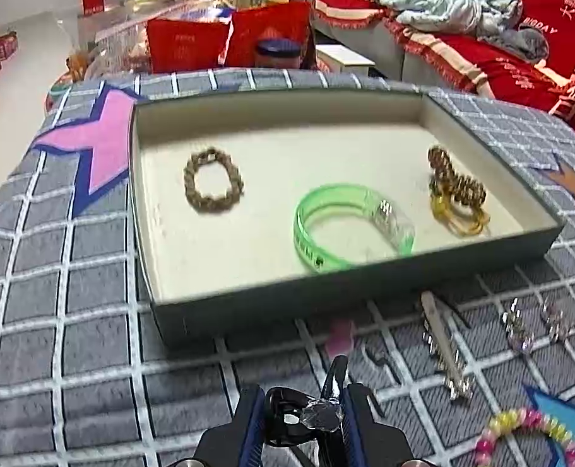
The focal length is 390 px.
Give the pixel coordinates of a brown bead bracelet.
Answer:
[213,179]

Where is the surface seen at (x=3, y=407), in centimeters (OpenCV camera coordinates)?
(-14.3, 7.8, 14.1)

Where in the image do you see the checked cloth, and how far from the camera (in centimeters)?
(48,369), 16.0 centimeters

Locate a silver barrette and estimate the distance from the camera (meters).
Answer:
(445, 350), 0.187 meters

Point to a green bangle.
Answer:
(344, 230)

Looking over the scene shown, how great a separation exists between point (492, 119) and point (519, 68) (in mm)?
960

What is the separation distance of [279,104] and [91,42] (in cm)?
64.6

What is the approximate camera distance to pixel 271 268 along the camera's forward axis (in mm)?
221

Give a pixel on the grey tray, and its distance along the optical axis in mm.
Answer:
(363, 299), 211 mm

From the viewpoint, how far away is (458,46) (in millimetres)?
1243

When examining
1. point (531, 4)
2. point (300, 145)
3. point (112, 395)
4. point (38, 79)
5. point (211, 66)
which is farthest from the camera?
point (38, 79)

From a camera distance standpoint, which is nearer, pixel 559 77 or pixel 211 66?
pixel 211 66

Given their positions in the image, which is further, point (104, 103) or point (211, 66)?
point (211, 66)

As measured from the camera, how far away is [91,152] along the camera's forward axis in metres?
0.299

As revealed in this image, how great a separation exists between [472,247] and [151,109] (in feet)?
0.854

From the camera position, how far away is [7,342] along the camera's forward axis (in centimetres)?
16.7

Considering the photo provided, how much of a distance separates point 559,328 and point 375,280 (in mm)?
141

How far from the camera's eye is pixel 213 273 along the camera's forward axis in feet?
0.703

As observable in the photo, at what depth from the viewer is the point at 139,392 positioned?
16.0 centimetres

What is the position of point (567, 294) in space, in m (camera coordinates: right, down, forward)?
(0.214, 0.038, 0.239)

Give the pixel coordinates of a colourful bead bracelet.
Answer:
(527, 451)

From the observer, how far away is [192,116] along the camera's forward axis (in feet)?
1.028

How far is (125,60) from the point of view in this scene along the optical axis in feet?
2.317
